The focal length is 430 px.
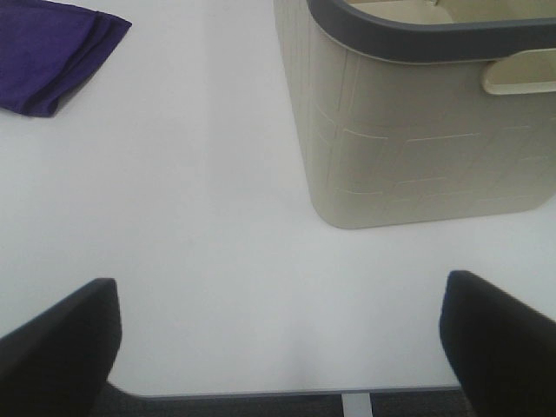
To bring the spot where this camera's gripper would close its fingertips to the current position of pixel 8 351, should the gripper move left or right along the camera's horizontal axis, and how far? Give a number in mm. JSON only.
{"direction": "left", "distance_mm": 50}

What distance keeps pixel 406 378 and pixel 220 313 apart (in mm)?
146

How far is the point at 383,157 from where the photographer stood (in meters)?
0.284

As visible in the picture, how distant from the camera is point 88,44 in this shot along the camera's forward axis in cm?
49.1

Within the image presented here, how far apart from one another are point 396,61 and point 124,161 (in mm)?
294

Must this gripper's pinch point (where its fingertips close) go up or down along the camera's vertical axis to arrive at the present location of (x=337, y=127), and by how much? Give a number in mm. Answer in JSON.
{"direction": "up", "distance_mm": 73}

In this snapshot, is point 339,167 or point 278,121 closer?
point 339,167

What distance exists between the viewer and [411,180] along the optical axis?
314 millimetres

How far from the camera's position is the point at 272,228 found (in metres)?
0.382

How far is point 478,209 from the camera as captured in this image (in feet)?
1.237

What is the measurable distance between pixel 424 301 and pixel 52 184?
1.118 ft

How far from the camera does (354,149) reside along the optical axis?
27.8 cm

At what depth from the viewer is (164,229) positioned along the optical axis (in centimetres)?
37.9

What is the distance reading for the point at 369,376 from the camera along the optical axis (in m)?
0.319

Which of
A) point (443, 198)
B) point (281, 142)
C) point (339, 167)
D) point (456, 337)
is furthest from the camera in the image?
point (281, 142)

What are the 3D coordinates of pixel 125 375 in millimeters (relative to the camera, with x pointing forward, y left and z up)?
(315, 110, -131)

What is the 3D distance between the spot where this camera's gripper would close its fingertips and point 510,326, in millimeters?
56

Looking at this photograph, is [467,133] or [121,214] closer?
[467,133]

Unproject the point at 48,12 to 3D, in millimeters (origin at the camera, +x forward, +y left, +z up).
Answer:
(515, 270, 212)

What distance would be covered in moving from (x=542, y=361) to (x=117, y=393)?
0.985 ft

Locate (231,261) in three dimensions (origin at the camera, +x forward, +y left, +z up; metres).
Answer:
(0.364, 0.039, -0.057)

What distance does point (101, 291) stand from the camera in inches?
4.22

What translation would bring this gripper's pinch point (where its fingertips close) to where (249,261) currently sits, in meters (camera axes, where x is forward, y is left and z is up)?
(0.244, 0.024, -0.026)

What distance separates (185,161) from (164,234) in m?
0.080

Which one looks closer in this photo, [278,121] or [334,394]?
[334,394]

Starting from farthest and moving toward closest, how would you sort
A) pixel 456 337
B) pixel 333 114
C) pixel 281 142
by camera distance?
pixel 281 142, pixel 333 114, pixel 456 337

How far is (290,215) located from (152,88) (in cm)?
21.3
